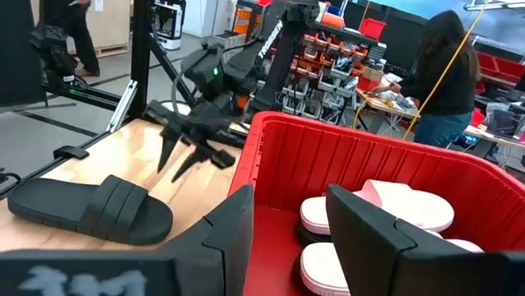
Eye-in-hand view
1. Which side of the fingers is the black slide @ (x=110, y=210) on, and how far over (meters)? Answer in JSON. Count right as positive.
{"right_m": -0.235}
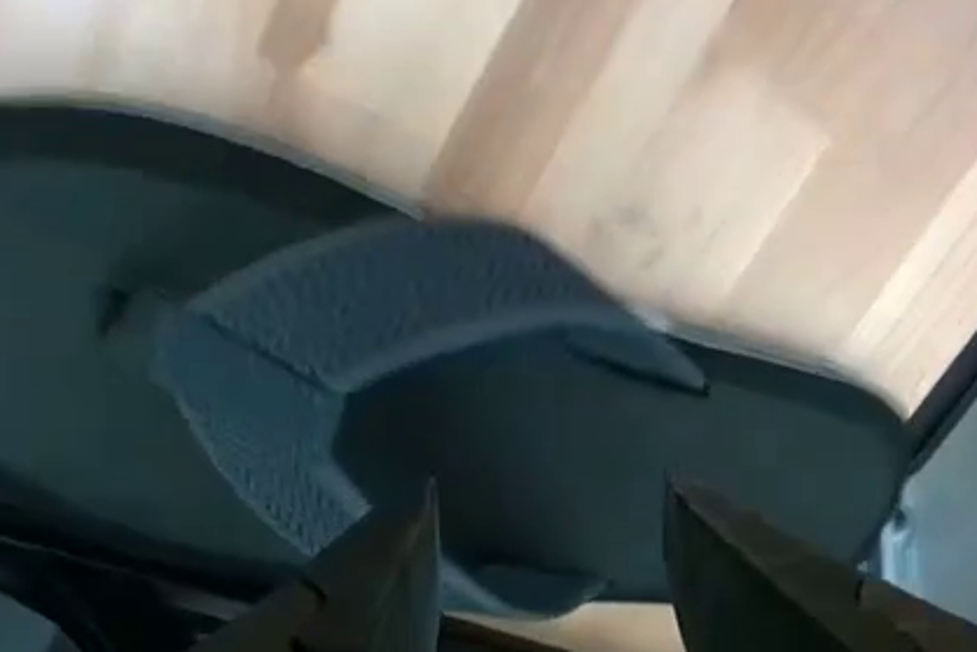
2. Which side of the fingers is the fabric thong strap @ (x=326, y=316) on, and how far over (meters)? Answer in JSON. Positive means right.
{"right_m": -0.041}
